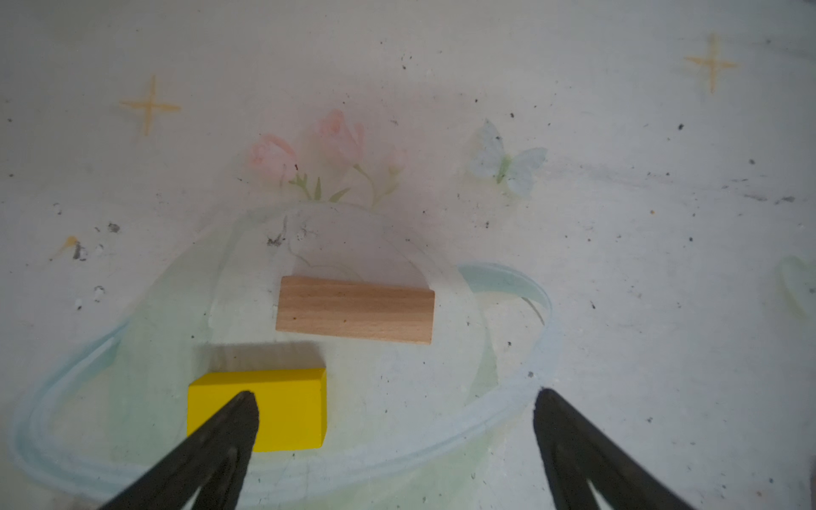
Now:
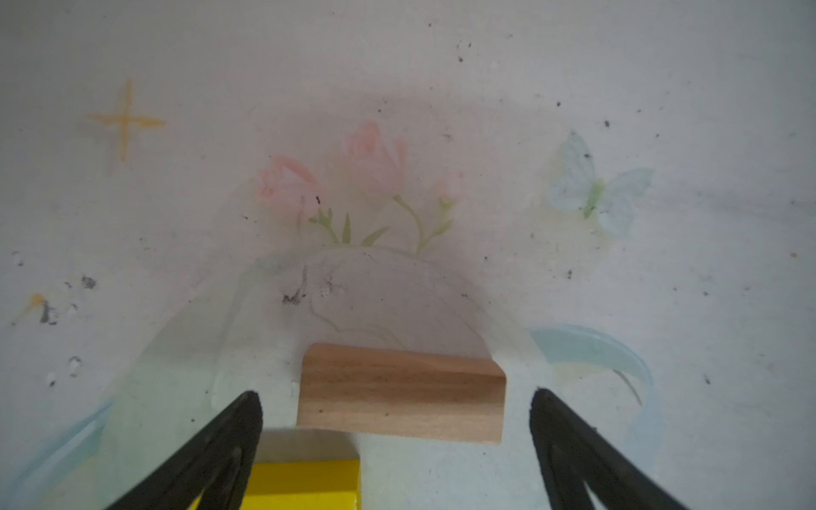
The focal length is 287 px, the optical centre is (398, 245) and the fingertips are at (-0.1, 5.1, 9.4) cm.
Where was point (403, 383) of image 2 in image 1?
[357, 297]
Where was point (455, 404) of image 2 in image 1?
[396, 313]
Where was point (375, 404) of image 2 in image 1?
[336, 313]
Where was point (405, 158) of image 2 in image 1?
[363, 137]
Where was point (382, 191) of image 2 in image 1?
[345, 161]
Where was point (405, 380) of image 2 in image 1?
[358, 294]
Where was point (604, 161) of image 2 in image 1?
[510, 142]
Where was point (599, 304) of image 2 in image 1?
[510, 248]
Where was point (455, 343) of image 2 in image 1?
[400, 276]
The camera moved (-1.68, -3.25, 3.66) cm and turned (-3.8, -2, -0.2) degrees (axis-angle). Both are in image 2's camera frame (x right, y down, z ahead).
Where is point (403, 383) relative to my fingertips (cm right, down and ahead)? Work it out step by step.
In image 1: (357, 297)
Lens distortion: small
Without the rotation = (357, 297) rotated by (3.8, 2, 0.2) degrees = (367, 277)
Shift in y = 277 − 383 = -106 px
Pixels from centre = 277 − 245 = 32 px
Depth = (focal length × move down − pixels from centre × move ahead) ÷ shift = (287 × (-3.25) − 32 × 3.66) ÷ (-106) = (-932.75 − 117.12) ÷ (-106) = -1049.87 ÷ (-106) = 9.9 cm
Right of the camera ≈ 0.2 cm
Down from the camera ≈ 4.5 cm
From the fingertips = (right, down, depth) − fingertips = (0.2, 4.5, 9.9) − (-0.1, 5.1, 9.4) = (0.3, -0.6, 0.5) cm
Would the fingertips close on that exact spot? maybe
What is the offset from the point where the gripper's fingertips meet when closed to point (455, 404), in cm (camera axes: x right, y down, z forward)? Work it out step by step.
In image 1: (396, 313)
Lens distortion: small
Without the rotation = (396, 313) rotated by (3.8, 2, 0.2) degrees = (406, 293)
Shift in y = 293 − 404 = -111 px
Pixels from centre = 293 − 245 = 48 px
Depth = (focal length × move down − pixels from centre × move ahead) ÷ shift = (287 × (-3.25) − 48 × 3.66) ÷ (-111) = (-932.75 − 175.68) ÷ (-111) = -1108.43 ÷ (-111) = 10.0 cm
Right of the camera ≈ 2.0 cm
Down from the camera ≈ 5.2 cm
From the fingertips = (right, down, depth) − fingertips = (2.0, 5.2, 10.0) − (-0.1, 5.1, 9.4) = (2.1, 0.1, 0.6) cm
Would the fingertips close on that exact spot? maybe
